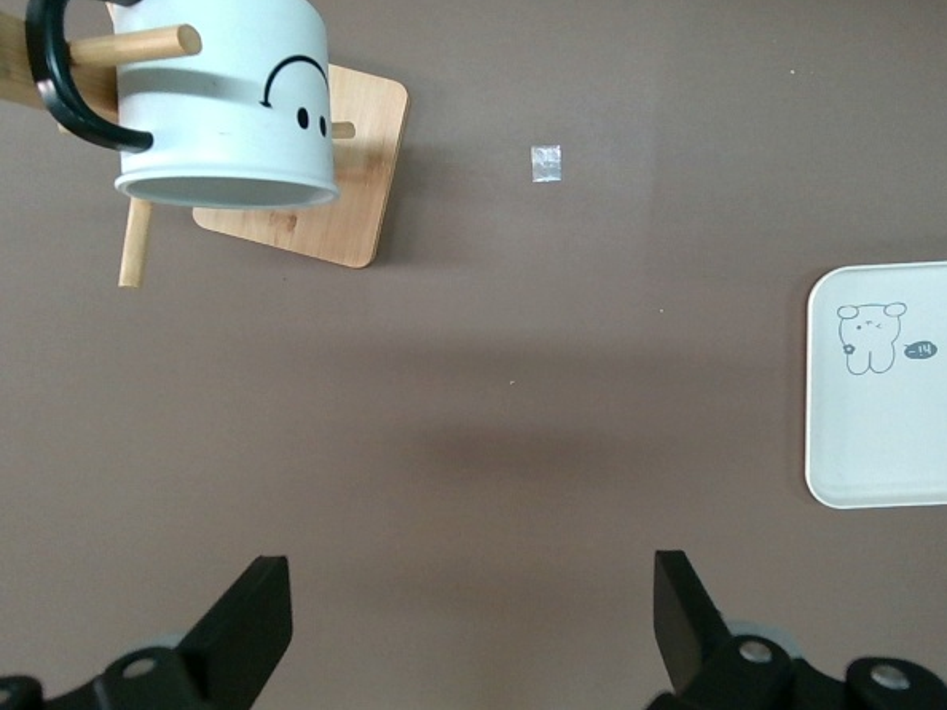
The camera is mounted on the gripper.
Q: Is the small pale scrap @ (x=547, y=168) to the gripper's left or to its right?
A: right
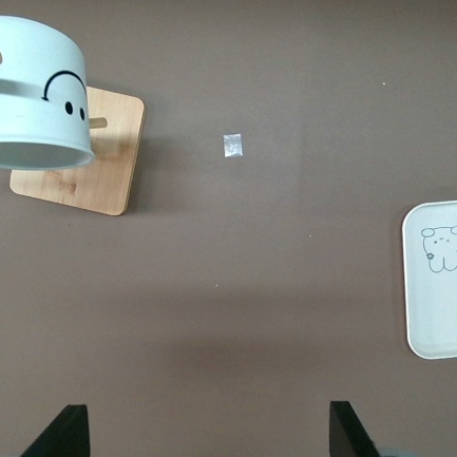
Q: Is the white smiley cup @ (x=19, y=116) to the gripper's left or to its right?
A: left
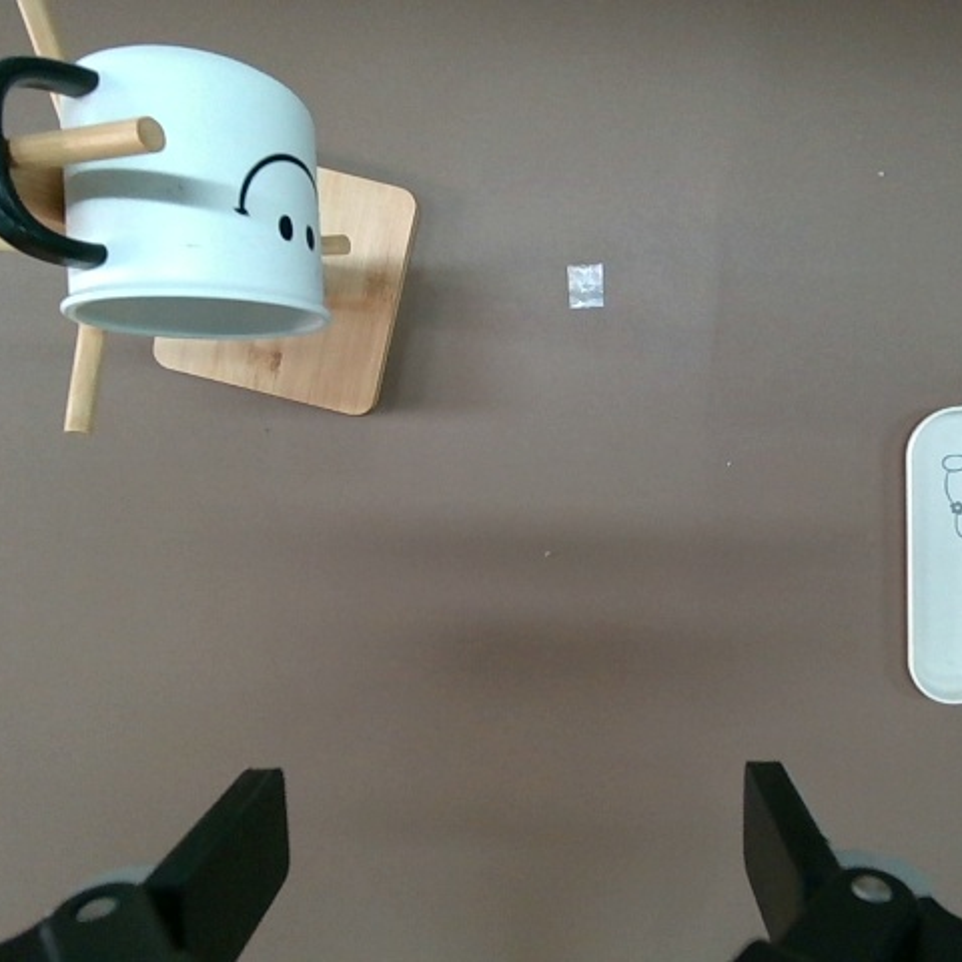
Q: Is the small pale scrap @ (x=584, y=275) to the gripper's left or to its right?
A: right
